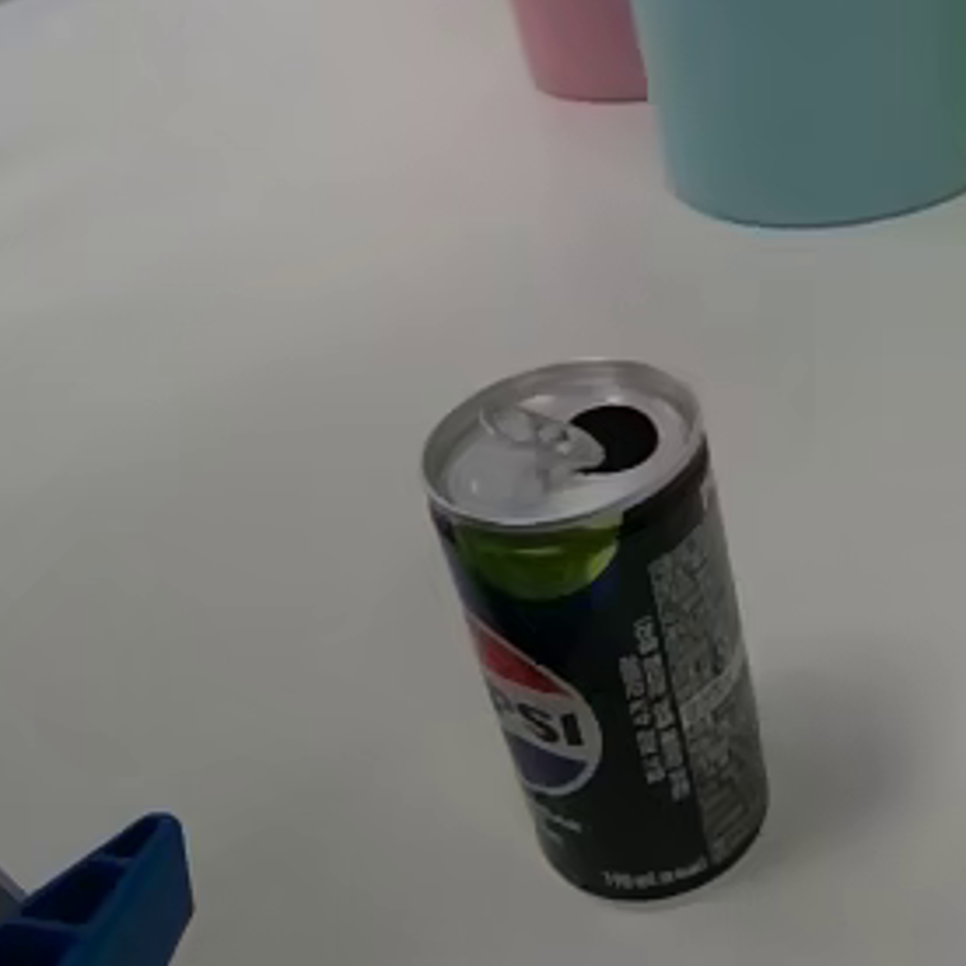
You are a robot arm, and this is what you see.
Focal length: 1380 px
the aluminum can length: 112 millimetres
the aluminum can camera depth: 243 millimetres
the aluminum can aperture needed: 50 millimetres
